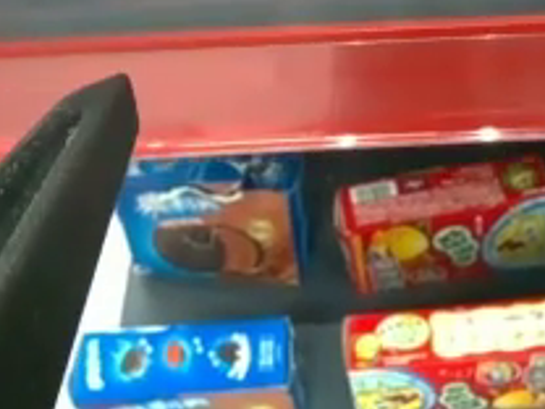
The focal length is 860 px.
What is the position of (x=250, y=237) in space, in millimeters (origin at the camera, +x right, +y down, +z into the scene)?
(-15, 24, 655)

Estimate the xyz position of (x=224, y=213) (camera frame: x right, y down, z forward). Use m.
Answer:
(-0.033, 0.006, 0.642)

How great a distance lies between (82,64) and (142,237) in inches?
15.66

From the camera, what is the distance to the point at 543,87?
0.260 m

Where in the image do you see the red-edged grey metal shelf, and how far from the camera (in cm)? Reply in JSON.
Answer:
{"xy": [425, 74], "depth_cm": 26.3}

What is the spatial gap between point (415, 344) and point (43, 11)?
36.0cm

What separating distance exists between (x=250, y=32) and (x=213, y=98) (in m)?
0.025

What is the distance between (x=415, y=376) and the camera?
0.567 metres

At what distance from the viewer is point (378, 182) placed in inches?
23.85

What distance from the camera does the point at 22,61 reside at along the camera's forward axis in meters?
0.285

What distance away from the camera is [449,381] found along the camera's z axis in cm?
57.1

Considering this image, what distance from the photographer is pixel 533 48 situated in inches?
9.99

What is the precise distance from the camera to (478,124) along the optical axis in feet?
0.886

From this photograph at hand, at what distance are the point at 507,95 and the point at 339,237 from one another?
1.236 ft

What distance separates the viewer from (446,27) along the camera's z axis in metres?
0.254

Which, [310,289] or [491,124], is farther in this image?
[310,289]

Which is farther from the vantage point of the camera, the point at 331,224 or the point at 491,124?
the point at 331,224
